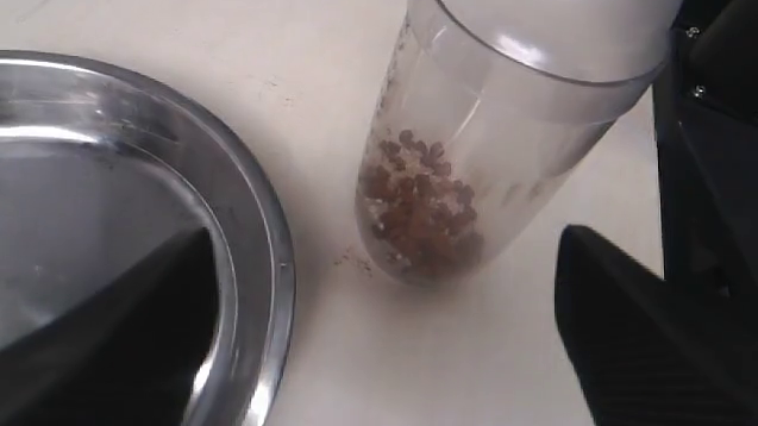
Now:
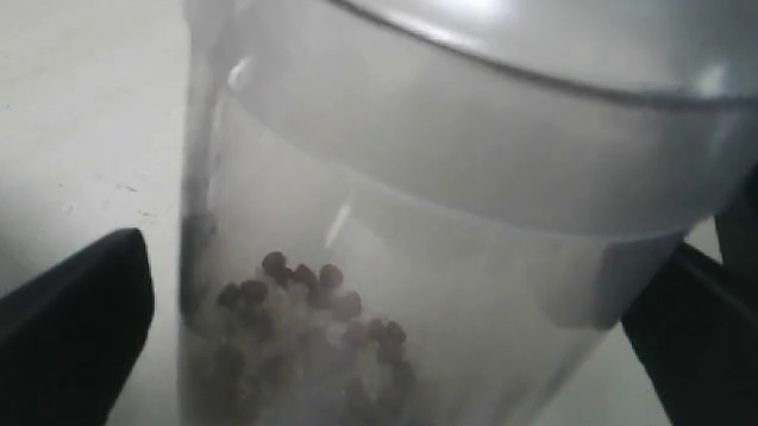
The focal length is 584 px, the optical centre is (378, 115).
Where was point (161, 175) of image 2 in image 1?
[288, 74]
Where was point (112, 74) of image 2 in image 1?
[234, 1]
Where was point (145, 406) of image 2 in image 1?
[318, 203]
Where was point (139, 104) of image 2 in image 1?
[259, 24]
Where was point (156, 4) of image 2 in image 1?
out of view
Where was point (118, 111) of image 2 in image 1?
[248, 29]
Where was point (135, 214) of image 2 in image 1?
[280, 99]
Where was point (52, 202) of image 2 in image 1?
[230, 93]
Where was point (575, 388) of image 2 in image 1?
[554, 197]
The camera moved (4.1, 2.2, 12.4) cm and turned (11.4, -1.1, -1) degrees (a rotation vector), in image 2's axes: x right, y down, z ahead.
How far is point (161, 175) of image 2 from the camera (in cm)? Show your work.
Same point in image 1: (288, 74)
Lens distortion: small
Corrected for the turn = (288, 74) rotated by (-11.4, 1.1, 1) degrees = (299, 189)
Disparity in x = 299 - 161 = 138 px
Pixels from centre = 299 - 378 = -79 px
Depth = (focal length * move right - pixels from centre * move ahead) / disparity = (584 * 4.1 - (-79) * 12.4) / 138 = (2394.4 - (-979.6)) / 138 = 3374 / 138 = 24.4 cm
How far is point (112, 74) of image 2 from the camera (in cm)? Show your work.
Same point in image 1: (234, 1)
Lens distortion: small
Corrected for the turn = (234, 1) rotated by (-11.4, 1.1, 1) degrees = (249, 117)
Disparity in x = 249 - 112 = 137 px
Pixels from centre = 249 - 378 = -129 px
Depth = (focal length * move right - pixels from centre * move ahead) / disparity = (584 * 4.1 - (-129) * 12.4) / 137 = (2394.4 - (-1599.6)) / 137 = 3994 / 137 = 29.2 cm
